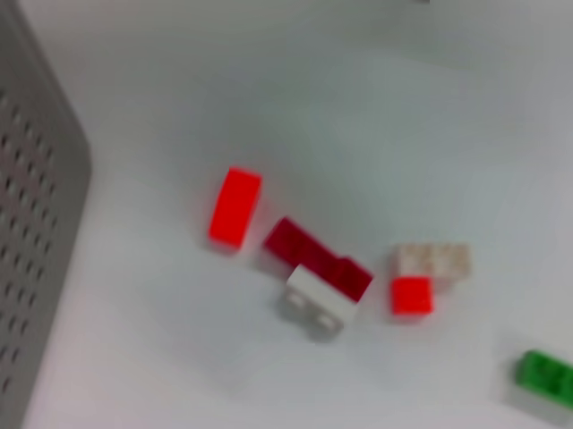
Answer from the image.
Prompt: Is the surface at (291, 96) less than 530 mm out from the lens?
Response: yes

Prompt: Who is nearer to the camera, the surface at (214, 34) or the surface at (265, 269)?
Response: the surface at (265, 269)

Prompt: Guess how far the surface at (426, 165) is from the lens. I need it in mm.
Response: approx. 272 mm

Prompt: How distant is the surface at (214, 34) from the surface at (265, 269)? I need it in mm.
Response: approx. 132 mm

